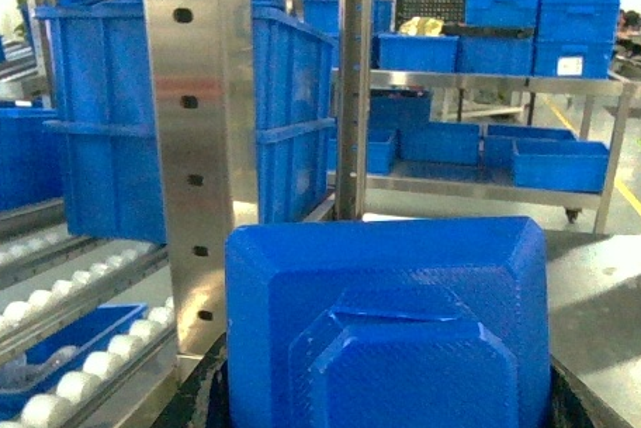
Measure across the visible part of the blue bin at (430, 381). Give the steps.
Actual span ≈ 4.4 cm
Edge pixels: (229, 389), (550, 377)
Apparent span = √((550 - 229)² + (389 - 377)²) = 321 px
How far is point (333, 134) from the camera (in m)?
1.182
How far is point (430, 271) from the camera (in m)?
0.072
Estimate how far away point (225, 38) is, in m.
0.347
